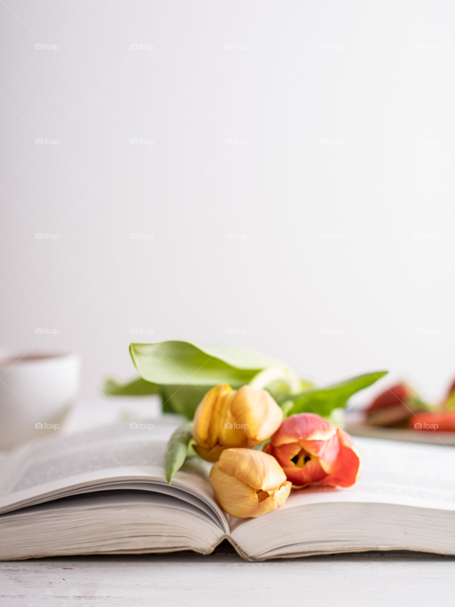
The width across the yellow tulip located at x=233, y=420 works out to four centimetres.
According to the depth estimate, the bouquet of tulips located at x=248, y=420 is forty-eight centimetres from the camera.
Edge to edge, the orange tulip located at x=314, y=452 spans six centimetres.
